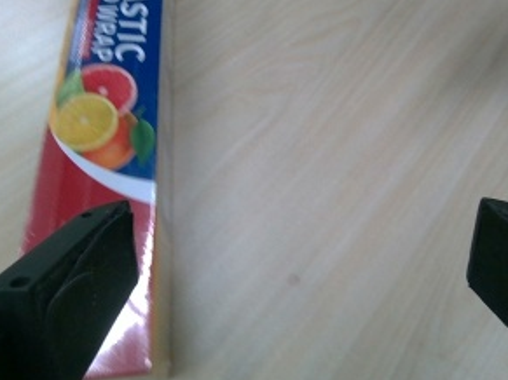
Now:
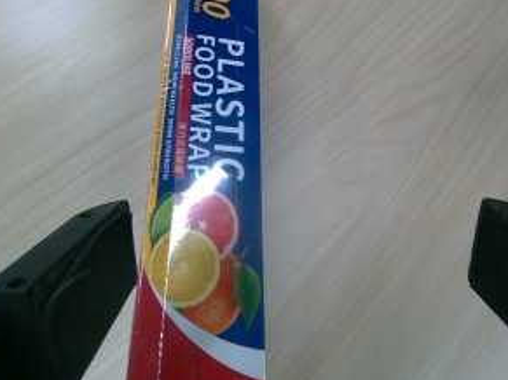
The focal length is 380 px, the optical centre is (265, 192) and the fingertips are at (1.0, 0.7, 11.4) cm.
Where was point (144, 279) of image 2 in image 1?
[48, 134]
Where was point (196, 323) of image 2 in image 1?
[94, 162]
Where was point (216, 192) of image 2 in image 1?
[116, 66]
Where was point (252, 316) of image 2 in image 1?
[144, 157]
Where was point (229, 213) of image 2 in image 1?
[128, 82]
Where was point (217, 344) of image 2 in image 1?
[111, 176]
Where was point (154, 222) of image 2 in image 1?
[61, 91]
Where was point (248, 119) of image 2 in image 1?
[151, 19]
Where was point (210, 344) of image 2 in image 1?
[108, 178]
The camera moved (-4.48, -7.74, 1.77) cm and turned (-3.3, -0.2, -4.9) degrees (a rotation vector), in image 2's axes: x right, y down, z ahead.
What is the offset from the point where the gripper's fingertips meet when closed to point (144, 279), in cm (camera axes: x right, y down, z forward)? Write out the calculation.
Same point in image 1: (48, 134)
Lens distortion: small
Corrected for the turn = (48, 134) rotated by (3.3, 0.2, 4.9) degrees = (54, 93)
Disparity in y = 93 - 279 = -186 px
Pixels from centre = 93 - 192 = -99 px
Depth = (focal length × move down - pixels from centre × move ahead) / disparity = (380 × (-7.74) - (-99) × 1.77) / (-186) = (-2941.2 - (-175.23)) / (-186) = -2765.97 / (-186) = 14.9 cm
Right of the camera = (x - centre x) × depth / focal length = (144 - 265) × 14.9 / 380 = -4.7 cm
Down from the camera = (y - centre y) × depth / focal length = (279 - 192) × 14.9 / 380 = 3.4 cm
Offset = (right, down, depth) - fingertips = (-4.7, 3.4, 14.9) - (1.0, 0.7, 11.4) = (-5.7, 2.7, 3.5) cm
Is that point where the fingertips would close? no
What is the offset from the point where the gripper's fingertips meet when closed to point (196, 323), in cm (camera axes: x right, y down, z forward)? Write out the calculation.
Same point in image 1: (94, 162)
Lens distortion: small
Corrected for the turn = (94, 162) rotated by (3.3, 0.2, 4.9) degrees = (98, 125)
Disparity in y = 125 - 323 = -198 px
Pixels from centre = 125 - 192 = -67 px
Depth = (focal length × move down - pixels from centre × move ahead) / disparity = (380 × (-7.74) - (-67) × 1.77) / (-198) = (-2941.2 - (-118.59)) / (-198) = -2822.61 / (-198) = 14.3 cm
Right of the camera = (x - centre x) × depth / focal length = (196 - 265) × 14.3 / 380 = -2.6 cm
Down from the camera = (y - centre y) × depth / focal length = (323 - 192) × 14.3 / 380 = 4.9 cm
Offset = (right, down, depth) - fingertips = (-2.6, 4.9, 14.3) - (1.0, 0.7, 11.4) = (-3.6, 4.2, 2.9) cm
Is that point where the fingertips would close? no
